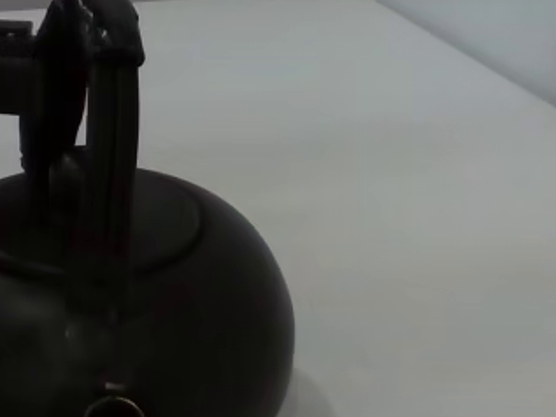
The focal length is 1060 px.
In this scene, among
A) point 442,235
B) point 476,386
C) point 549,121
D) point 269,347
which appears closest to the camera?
point 269,347

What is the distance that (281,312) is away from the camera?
0.330m

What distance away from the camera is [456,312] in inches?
17.58

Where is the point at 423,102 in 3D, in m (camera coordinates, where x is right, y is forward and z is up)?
(0.089, 0.655, 0.065)

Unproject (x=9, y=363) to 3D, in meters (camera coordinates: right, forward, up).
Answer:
(-0.073, 0.286, -0.042)

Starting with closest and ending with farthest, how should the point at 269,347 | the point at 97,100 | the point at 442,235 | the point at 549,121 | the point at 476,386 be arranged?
the point at 97,100 < the point at 269,347 < the point at 476,386 < the point at 442,235 < the point at 549,121

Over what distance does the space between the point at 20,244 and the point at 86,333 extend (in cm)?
4.0

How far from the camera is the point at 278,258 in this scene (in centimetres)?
48.0

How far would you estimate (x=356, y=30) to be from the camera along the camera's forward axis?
30.60 inches

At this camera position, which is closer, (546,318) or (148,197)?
(148,197)

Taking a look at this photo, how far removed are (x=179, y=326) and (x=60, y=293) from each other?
0.034m

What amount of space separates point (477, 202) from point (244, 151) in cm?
12.9

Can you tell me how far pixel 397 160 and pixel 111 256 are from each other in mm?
315

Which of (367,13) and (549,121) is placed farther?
(367,13)

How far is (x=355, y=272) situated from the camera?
1.549 feet

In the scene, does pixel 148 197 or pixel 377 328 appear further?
pixel 377 328

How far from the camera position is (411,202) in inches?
21.08

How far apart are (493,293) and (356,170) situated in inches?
5.02

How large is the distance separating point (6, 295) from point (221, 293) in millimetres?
62

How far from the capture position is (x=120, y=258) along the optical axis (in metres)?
0.286

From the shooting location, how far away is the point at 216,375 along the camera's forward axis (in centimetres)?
30.0

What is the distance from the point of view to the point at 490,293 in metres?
0.462

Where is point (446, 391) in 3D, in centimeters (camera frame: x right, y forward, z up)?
(6.2, 39.8, -6.8)
